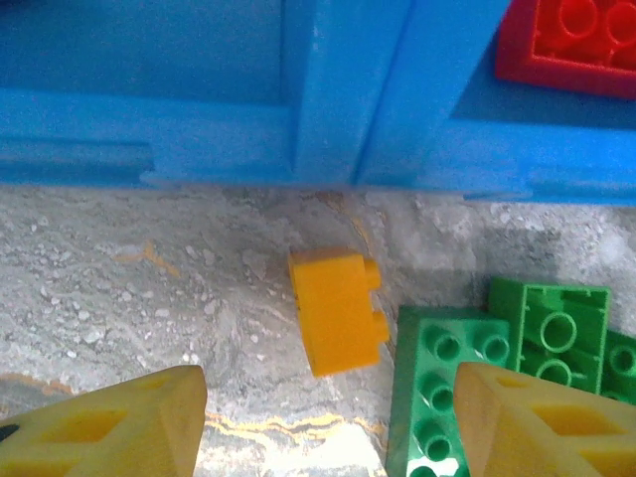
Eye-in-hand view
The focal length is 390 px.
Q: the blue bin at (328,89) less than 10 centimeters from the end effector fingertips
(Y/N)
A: Y
